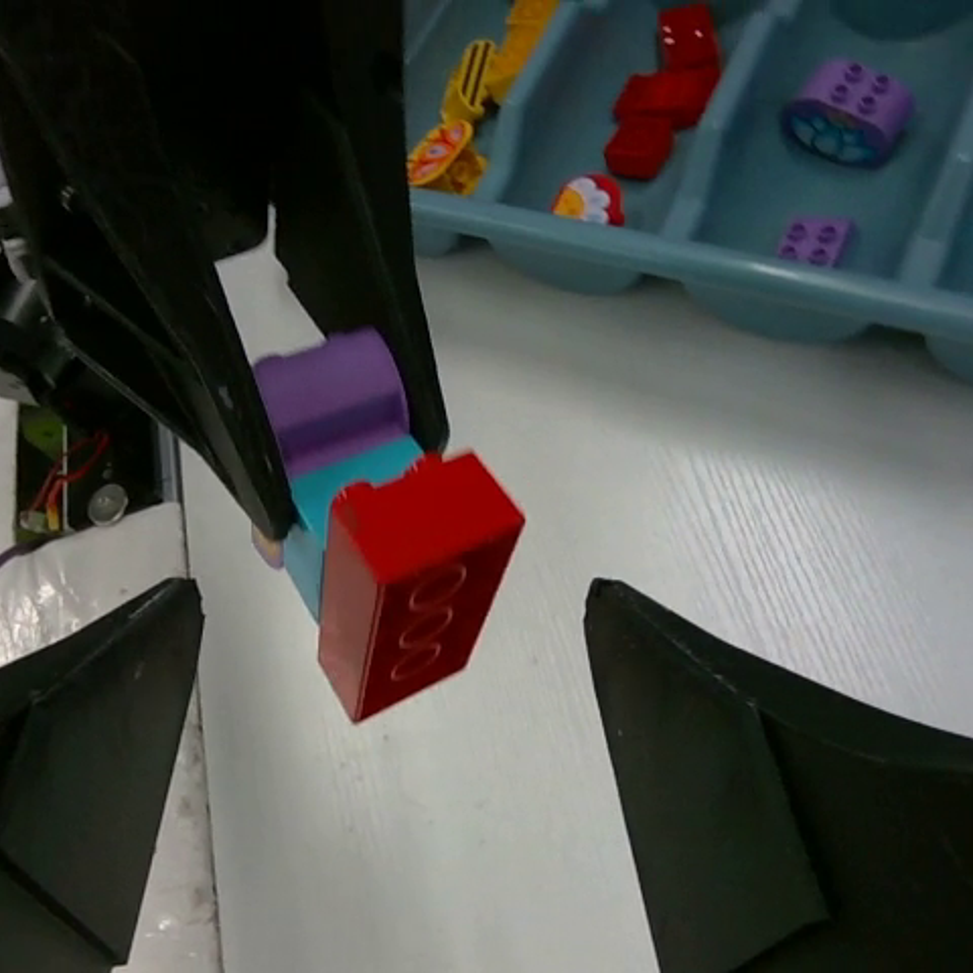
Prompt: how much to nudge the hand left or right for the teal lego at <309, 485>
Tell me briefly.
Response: 0.017 m to the left.

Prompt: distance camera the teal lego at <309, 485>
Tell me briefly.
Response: Looks like 0.166 m.

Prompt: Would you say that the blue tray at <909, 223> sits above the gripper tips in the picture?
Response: Yes.

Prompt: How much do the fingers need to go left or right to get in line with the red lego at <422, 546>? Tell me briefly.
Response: 0.006 m to the right.

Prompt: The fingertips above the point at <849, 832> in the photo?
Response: Yes.

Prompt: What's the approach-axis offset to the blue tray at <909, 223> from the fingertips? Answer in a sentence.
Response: The blue tray is 0.303 m ahead.

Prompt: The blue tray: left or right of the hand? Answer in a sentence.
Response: I'd say right.

